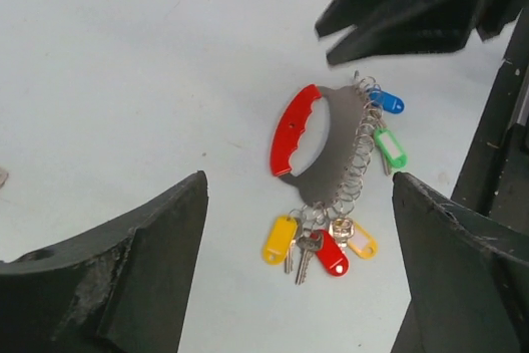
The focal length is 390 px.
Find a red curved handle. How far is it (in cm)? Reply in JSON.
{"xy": [292, 126], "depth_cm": 43.2}
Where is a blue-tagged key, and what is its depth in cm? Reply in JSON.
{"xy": [383, 99], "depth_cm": 45.6}
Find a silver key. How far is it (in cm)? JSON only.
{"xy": [310, 245], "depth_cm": 37.8}
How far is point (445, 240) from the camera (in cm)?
9.4
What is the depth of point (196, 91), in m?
0.438
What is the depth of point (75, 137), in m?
0.398
